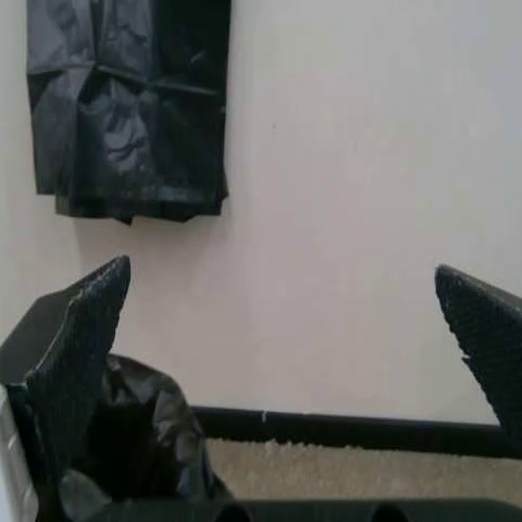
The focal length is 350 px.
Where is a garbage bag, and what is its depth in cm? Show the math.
Pixel: (127, 75)
Endpoints: (32, 111), (224, 111)
Apparent size = 224 − 32 = 192 px
Real size ≈ 26.5 cm
Distance from the camera = focal length × real size / apparent size = 350 × 26.5 / 192 = 48.3 cm
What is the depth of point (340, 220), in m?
0.568
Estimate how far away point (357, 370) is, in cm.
64.3
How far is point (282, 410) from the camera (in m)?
0.677
